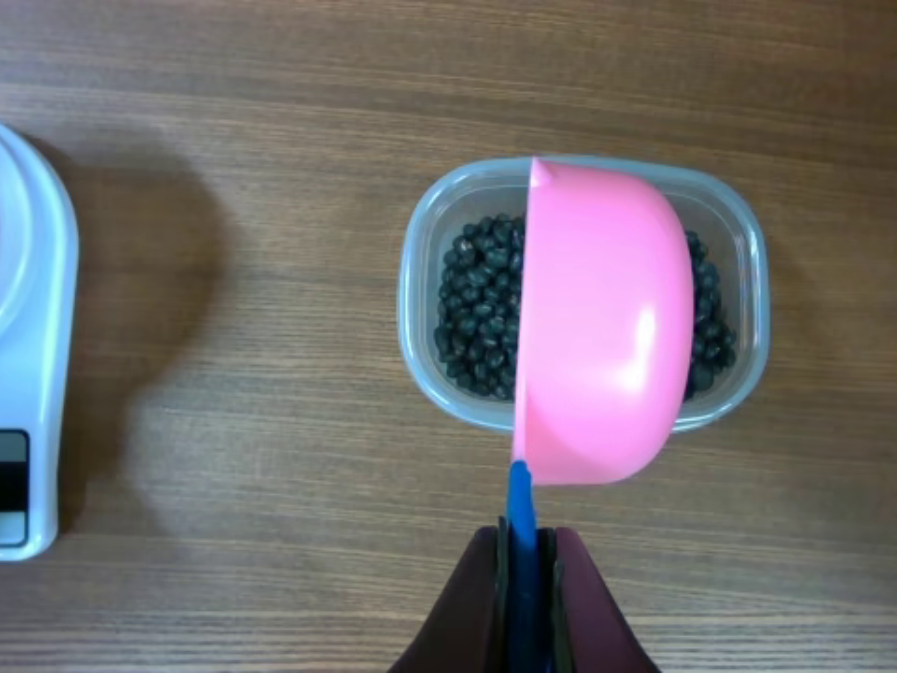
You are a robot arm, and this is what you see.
Suppose the scale seen at (4, 339) gets bumped leftward in the photo. Does that move it toward the centre?
no
Were the scale seen at (4, 339) exchanged with an item placed at the very middle of the picture, in which direction, left or right, would the item be carried?
left
